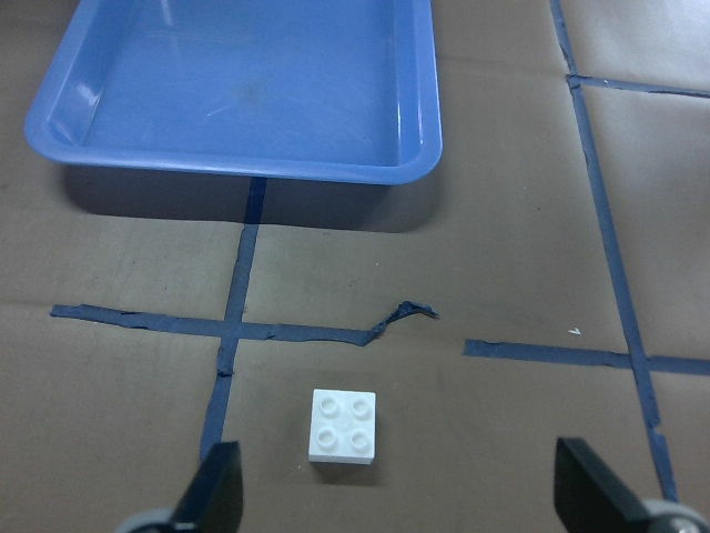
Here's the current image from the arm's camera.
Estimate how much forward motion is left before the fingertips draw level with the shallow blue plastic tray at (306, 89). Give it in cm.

24.9 cm

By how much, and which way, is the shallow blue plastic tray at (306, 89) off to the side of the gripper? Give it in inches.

2.0 in to the left

